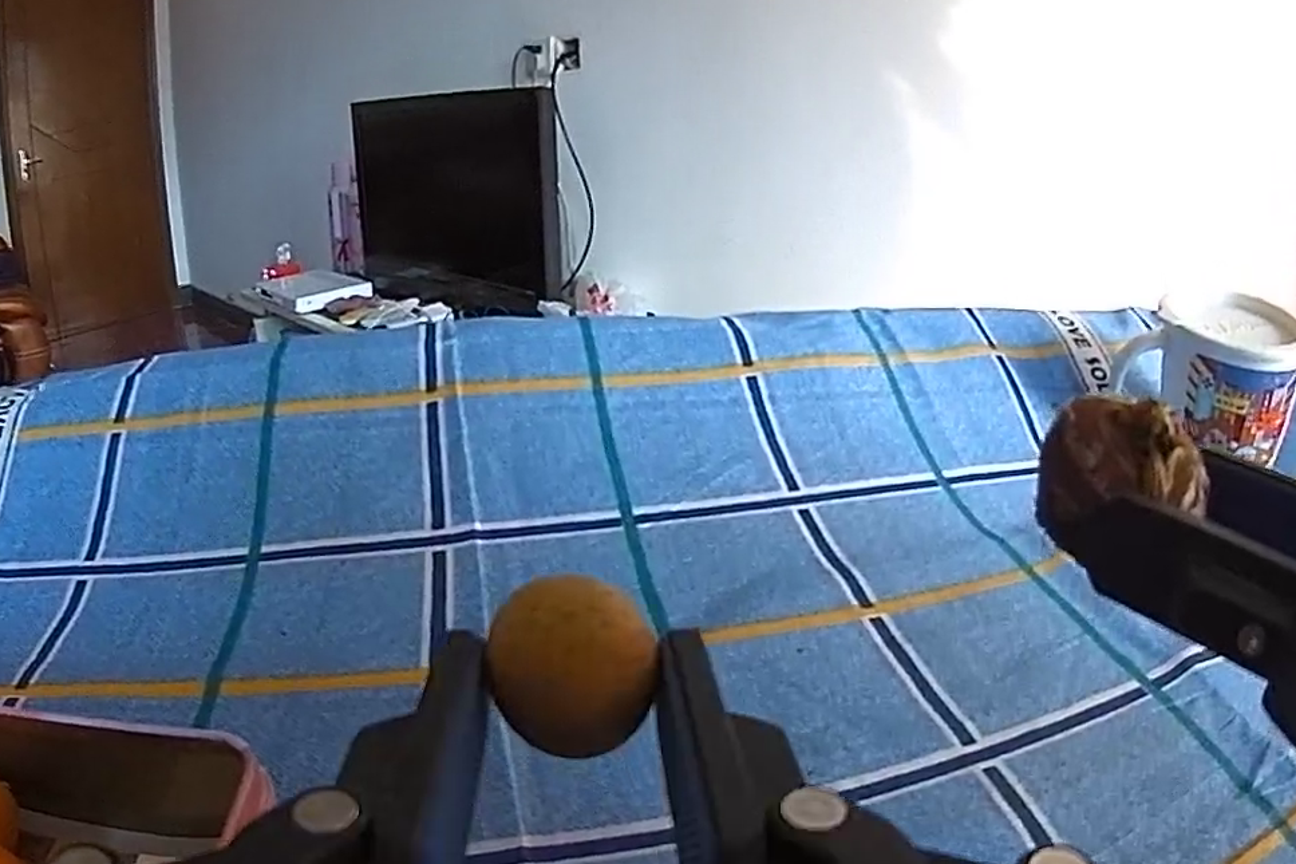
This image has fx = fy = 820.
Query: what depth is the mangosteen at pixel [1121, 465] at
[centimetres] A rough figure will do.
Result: About 12 centimetres from the camera.
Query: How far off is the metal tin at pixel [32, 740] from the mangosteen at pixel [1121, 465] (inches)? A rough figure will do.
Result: Looks like 10 inches.
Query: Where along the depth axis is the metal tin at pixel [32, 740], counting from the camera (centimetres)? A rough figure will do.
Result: Looks like 17 centimetres.
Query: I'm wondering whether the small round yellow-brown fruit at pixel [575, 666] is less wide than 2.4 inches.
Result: Yes
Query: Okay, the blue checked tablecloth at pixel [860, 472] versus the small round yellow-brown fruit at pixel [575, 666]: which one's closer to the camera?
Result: The nearer one is the small round yellow-brown fruit.
